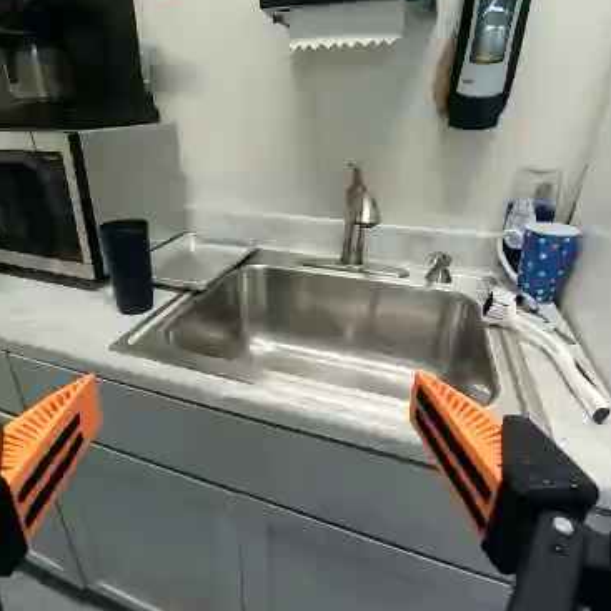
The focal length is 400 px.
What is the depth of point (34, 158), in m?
0.78
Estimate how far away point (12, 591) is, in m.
1.10
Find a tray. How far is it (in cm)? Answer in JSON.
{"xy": [200, 263], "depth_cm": 101.3}
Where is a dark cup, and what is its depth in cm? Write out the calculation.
Location: (127, 267)
Endpoints: (123, 220), (131, 313)
Apparent size = √((131 − 123)² + (313 − 220)²) = 93 px
True size ≈ 17.7 cm
Depth = focal length × true size / apparent size = 400 × 17.7 / 93 = 76.1 cm
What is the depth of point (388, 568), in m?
0.59
